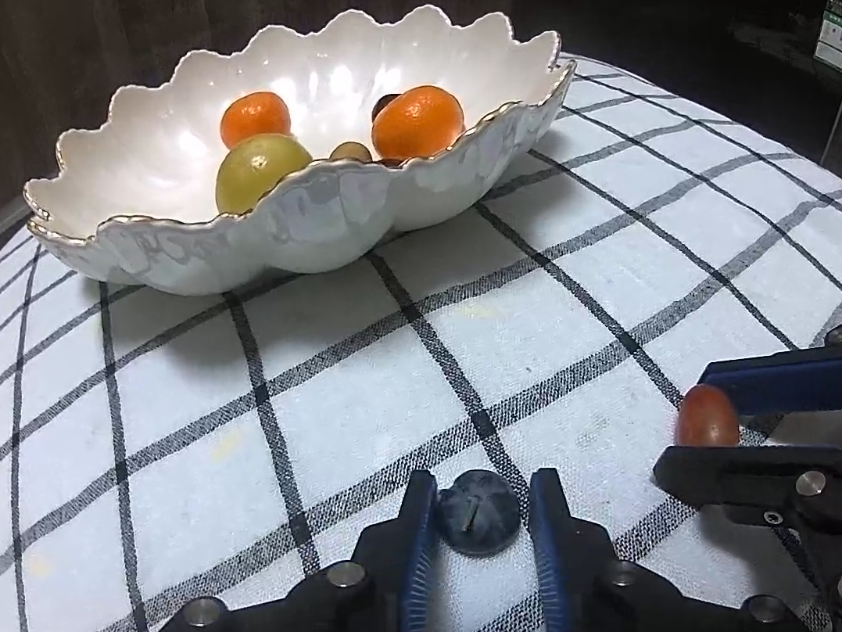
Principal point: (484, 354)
With axes x right, y down, z forward, give the vector in inches that goes from the camera to the dark blueberry.
(0.0, 1.4, 4.5)
